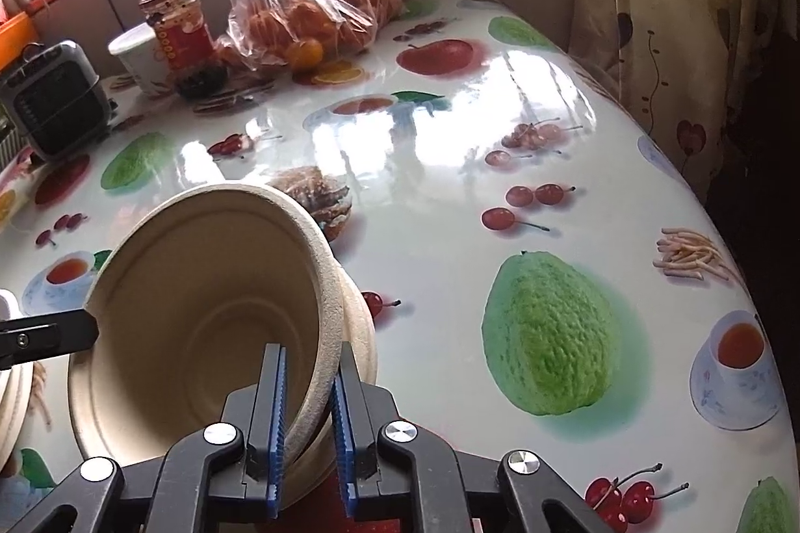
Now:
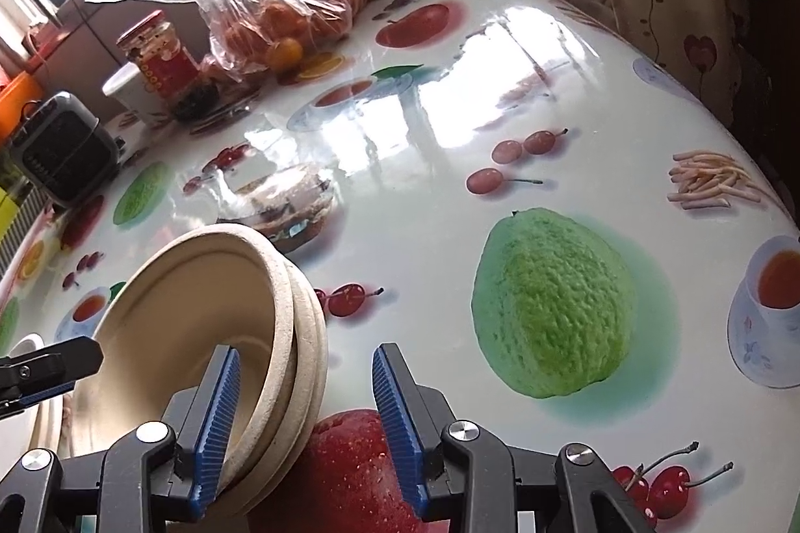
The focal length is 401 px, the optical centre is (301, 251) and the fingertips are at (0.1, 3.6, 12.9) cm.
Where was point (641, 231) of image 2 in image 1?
[629, 287]
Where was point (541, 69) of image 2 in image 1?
[556, 127]
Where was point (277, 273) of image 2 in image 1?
[322, 257]
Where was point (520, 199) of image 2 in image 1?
[528, 241]
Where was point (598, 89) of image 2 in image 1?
[606, 157]
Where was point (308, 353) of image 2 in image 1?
[362, 355]
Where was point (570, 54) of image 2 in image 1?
[583, 119]
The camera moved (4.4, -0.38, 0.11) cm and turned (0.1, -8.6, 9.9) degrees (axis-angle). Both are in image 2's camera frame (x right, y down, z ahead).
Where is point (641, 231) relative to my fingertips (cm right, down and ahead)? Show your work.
Same point in image 1: (629, 287)
Lens distortion: too large to triangulate
Depth by eye: about 12.9 cm
Right of the camera: about 15.0 cm
Down from the camera: about -0.9 cm
From the fingertips = (right, down, depth) - fingertips = (15.0, -0.9, 12.9) - (0.1, 3.6, 12.9) = (14.9, -4.5, 0.0) cm
Between the fingers? no
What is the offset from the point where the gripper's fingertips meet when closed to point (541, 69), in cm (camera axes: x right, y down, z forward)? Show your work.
Same point in image 1: (556, 127)
Lens distortion: large, but it mostly cancels out here
Without the rotation = (556, 127) rotated by (-0.1, 8.6, -9.9) degrees = (620, 61)
Disparity in x = 620 - 541 = 79 px
Pixels from centre = 620 - 301 = 319 px
Depth = (focal length * move right - pixels from centre * move ahead) / disparity = (401 * 4.4 - 319 * 0.11) / 79 = (1764.4 - 35.09) / 79 = 1729.31 / 79 = 21.9 cm
Right of the camera: about 16.5 cm
Down from the camera: about -12.6 cm
From the fingertips = (right, down, depth) - fingertips = (16.5, -12.6, 21.9) - (0.1, 3.6, 12.9) = (16.4, -16.2, 9.0) cm
Between the fingers? no
